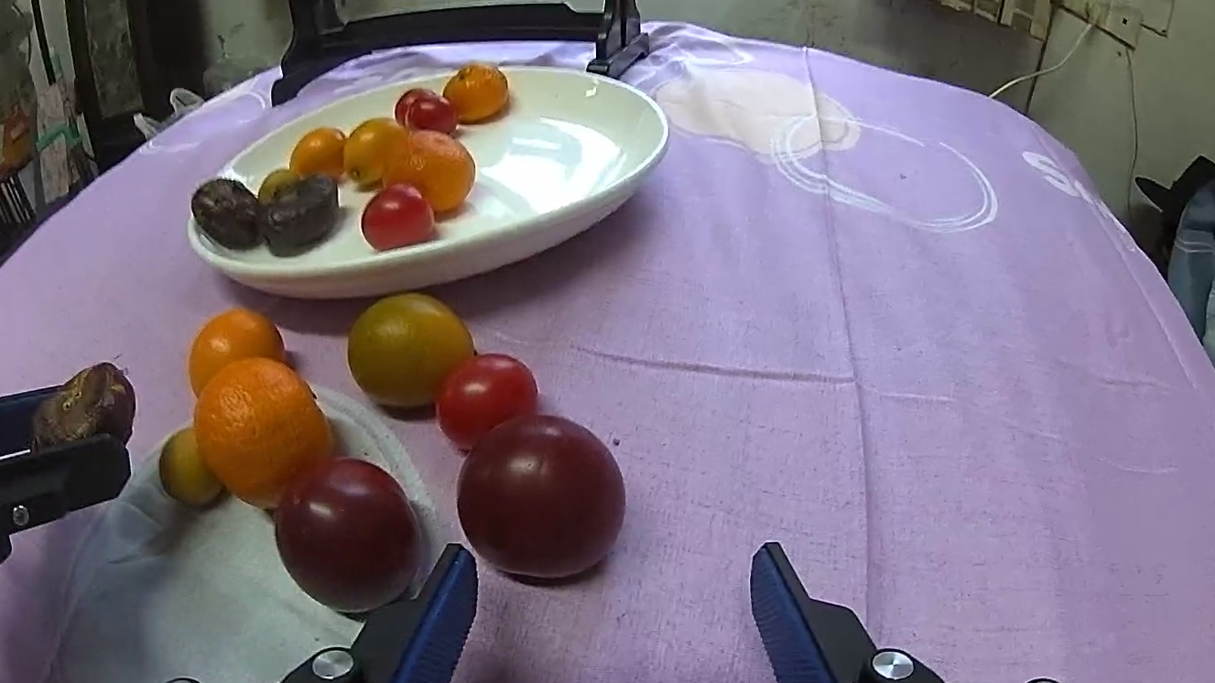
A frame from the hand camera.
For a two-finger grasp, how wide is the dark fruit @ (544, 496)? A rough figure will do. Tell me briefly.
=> Maybe 0.04 m.
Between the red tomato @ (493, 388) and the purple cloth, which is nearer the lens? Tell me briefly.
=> The red tomato is the nearer one.
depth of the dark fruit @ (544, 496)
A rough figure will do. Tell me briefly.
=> 0.12 m.
